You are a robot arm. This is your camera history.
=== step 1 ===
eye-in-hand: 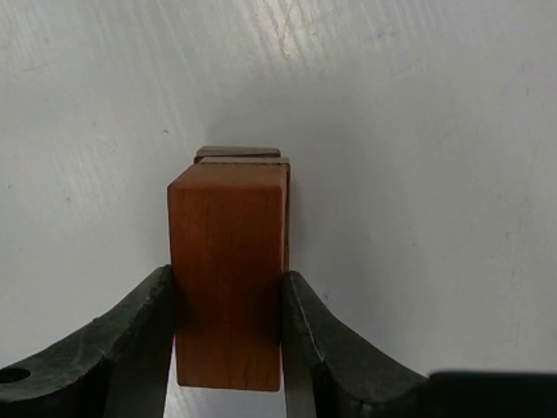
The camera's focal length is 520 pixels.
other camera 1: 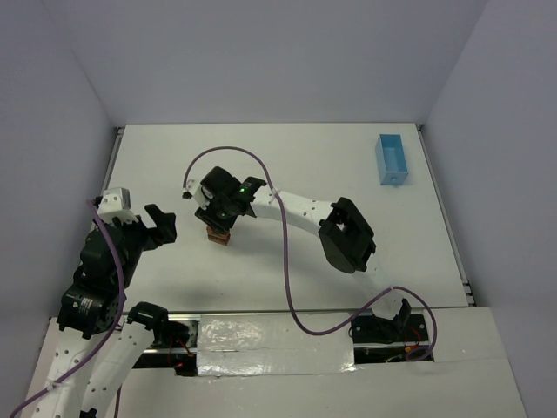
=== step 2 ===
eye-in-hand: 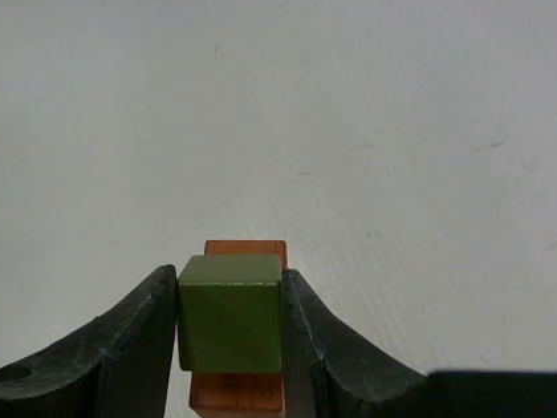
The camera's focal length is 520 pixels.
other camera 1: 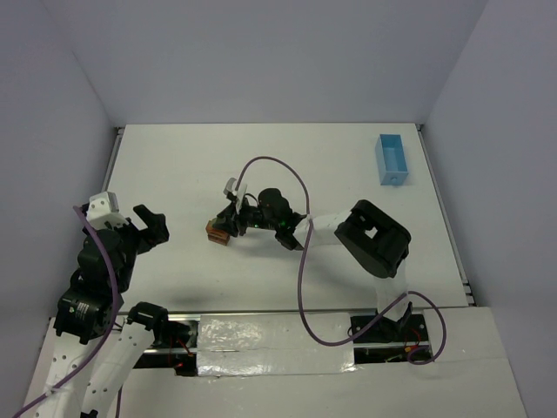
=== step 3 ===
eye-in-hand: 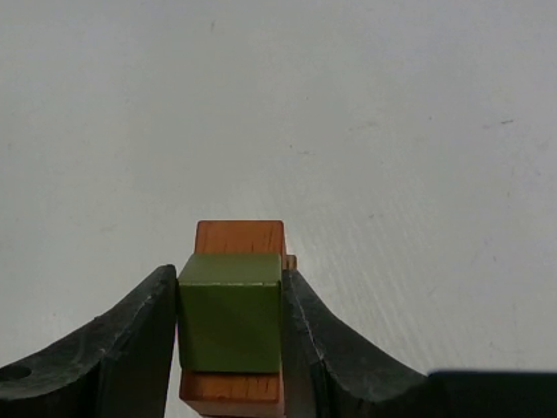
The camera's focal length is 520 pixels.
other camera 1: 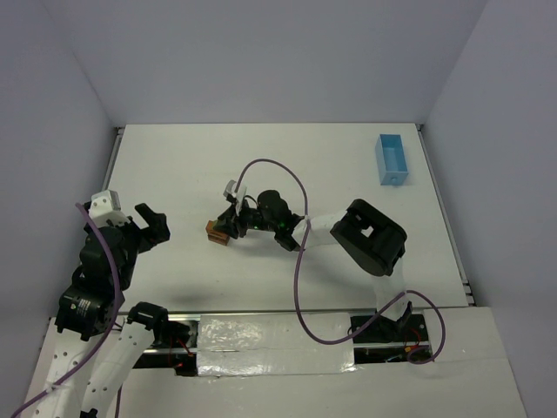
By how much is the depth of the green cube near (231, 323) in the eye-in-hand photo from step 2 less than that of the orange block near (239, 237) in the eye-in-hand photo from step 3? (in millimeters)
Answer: 28 millimetres
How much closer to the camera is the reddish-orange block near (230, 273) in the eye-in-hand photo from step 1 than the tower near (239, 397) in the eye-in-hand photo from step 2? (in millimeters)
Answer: 35 millimetres
